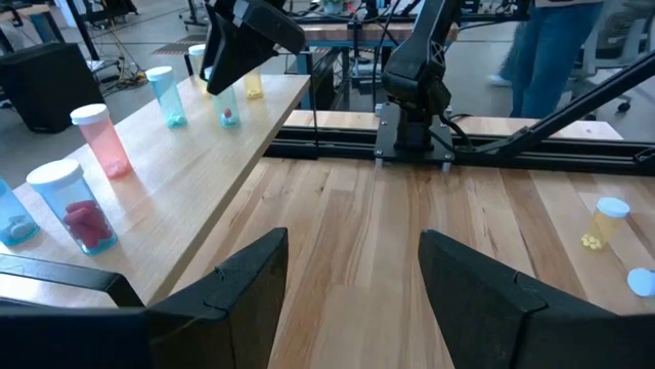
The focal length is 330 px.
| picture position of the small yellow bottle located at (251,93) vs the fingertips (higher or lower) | Higher |
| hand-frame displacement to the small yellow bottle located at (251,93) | Left: 11 centimeters; up: 2 centimeters; forward: 35 centimeters |
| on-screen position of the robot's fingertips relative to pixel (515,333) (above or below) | Above |
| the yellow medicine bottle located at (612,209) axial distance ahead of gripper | 22 centimeters |
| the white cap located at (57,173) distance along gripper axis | 9 centimeters |
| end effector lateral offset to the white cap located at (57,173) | Left: 17 centimeters |
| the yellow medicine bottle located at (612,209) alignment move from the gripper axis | Right: 29 centimeters; down: 9 centimeters |
